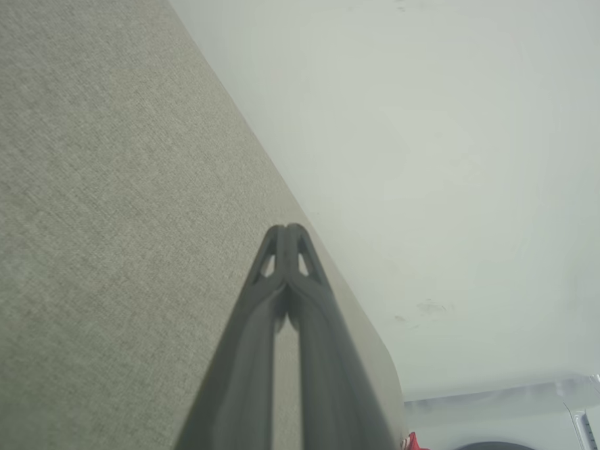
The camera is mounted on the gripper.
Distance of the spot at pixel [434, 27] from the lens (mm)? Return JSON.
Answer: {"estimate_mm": 493}
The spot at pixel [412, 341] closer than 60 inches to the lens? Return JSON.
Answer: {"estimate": true}
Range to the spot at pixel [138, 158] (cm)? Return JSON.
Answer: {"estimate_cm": 21.6}
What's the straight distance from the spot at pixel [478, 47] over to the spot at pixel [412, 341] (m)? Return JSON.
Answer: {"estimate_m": 0.805}
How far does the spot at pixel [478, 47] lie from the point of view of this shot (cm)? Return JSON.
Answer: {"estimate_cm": 50.6}
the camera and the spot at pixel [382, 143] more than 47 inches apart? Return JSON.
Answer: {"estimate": false}
